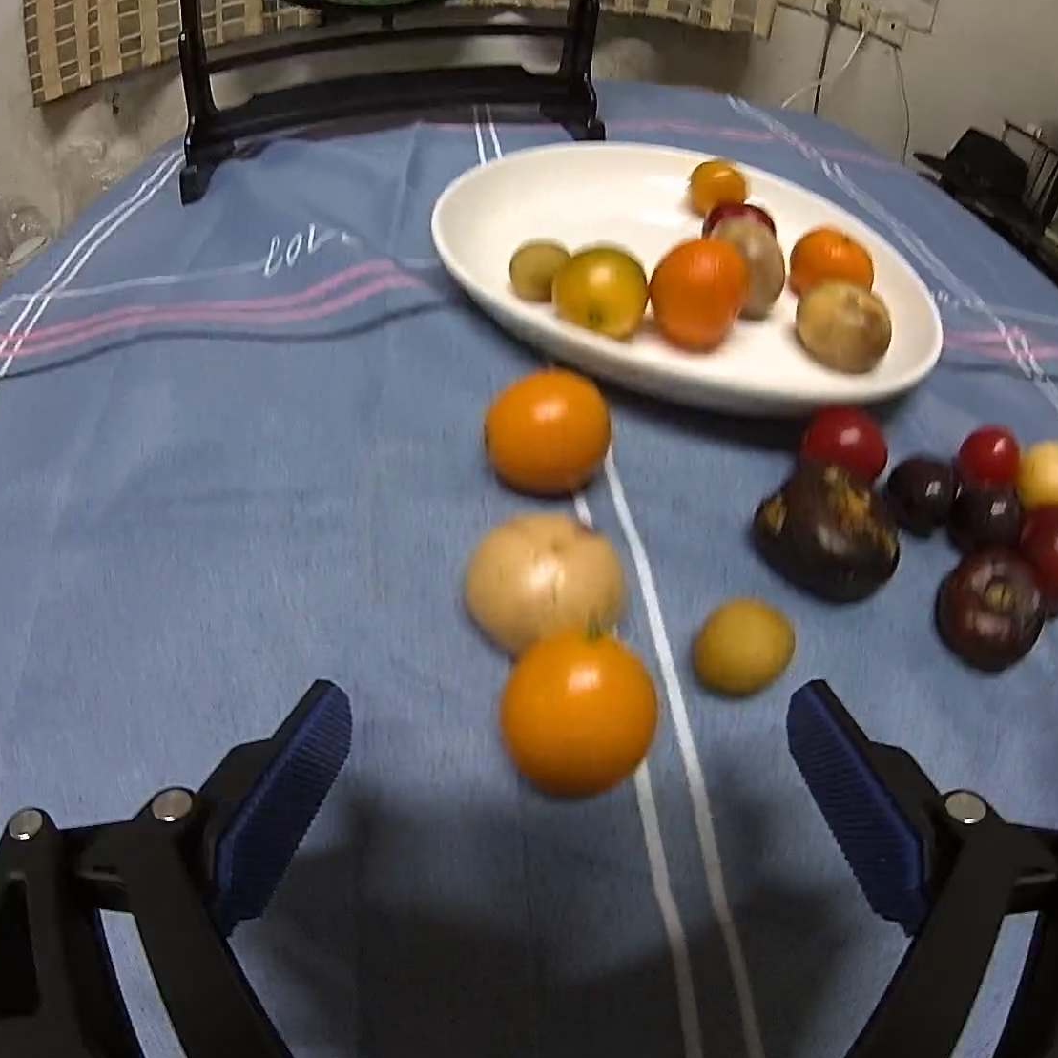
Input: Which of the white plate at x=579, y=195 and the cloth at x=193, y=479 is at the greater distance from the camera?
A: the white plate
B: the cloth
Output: A: the white plate
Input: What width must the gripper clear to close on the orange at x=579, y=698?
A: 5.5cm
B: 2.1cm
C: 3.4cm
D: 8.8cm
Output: C: 3.4cm
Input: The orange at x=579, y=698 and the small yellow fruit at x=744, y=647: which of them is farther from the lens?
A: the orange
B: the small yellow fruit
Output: B: the small yellow fruit
